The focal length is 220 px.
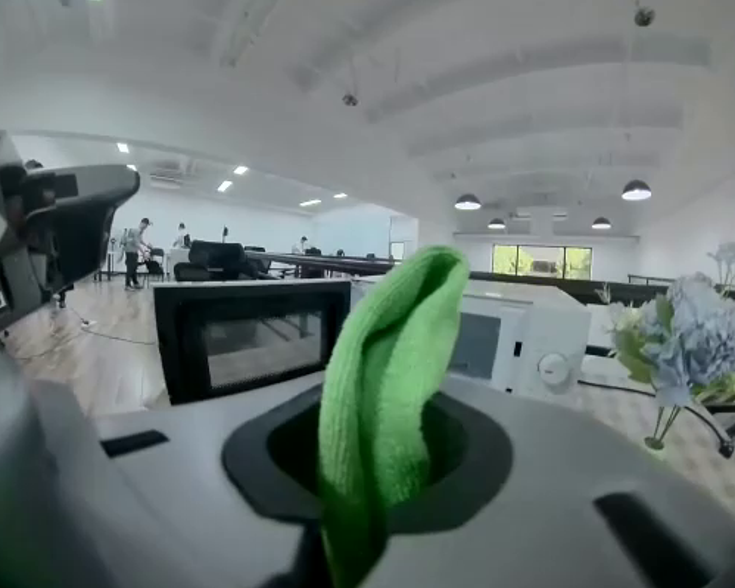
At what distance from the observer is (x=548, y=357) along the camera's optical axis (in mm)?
247

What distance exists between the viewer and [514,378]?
0.301m

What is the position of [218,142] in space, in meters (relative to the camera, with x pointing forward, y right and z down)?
(2.065, -1.896, -1.822)

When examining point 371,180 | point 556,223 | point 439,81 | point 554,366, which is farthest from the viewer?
point 556,223

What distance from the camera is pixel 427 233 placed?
20.489 feet

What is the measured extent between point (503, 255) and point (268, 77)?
8.090 metres

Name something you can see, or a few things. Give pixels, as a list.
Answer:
- green cloth (382, 373)

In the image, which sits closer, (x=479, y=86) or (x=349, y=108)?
(x=479, y=86)

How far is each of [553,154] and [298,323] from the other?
5.681 meters

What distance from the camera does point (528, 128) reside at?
2787 mm

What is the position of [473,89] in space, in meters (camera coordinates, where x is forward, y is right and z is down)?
(2.263, 1.614, -3.000)

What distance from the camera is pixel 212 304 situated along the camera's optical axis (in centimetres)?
28.9

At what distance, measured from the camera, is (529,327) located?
10.95 inches

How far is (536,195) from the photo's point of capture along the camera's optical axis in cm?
503.2

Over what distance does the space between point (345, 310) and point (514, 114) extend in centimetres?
445.1

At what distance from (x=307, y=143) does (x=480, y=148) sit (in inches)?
140.53

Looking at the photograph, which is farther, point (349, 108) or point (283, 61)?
point (349, 108)

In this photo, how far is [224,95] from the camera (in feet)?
6.025
